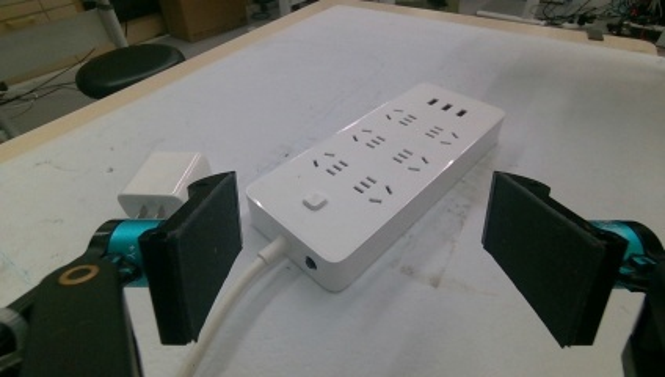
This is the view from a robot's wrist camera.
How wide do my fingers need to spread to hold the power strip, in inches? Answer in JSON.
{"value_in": 3.5}
